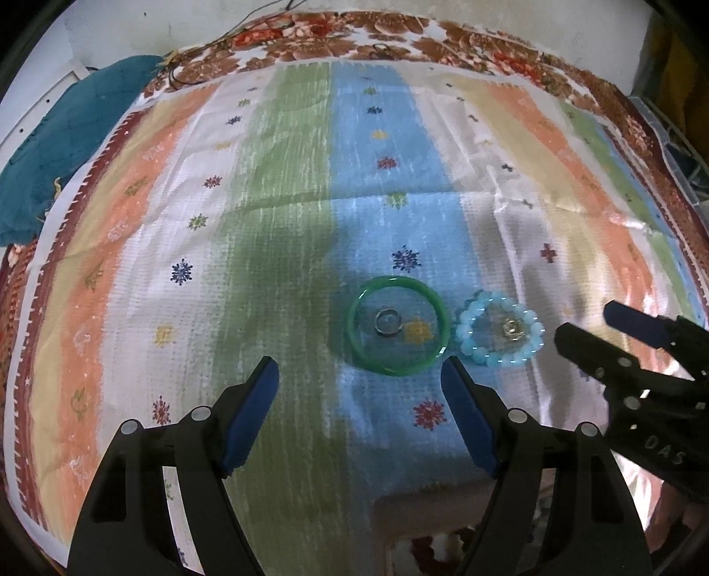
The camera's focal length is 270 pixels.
### The metal tin at <425, 522> is how far from the striped cloth at <288, 199>?
Options: 48 cm | 27 cm
27 cm

### The spot at pixel <455, 288> is how far from the spot at pixel <569, 199>?
Options: 22 cm | 12 cm
22 cm

### The spot at pixel <256, 196> is how far from the spot at pixel <392, 418>?
Options: 40 cm | 12 cm | 22 cm | 74 cm
22 cm

### The spot at pixel <208, 213> is how far from the spot at pixel <267, 112>?
Options: 36 cm | 144 cm | 72 cm | 18 cm
18 cm

### What's the depth to the striped cloth at <288, 199>?
Options: 23 cm | 40 cm
23 cm

### Guess how far the metal tin at <425, 522> is from the lens.
Options: 18 cm | 28 cm | 12 cm | 41 cm
12 cm

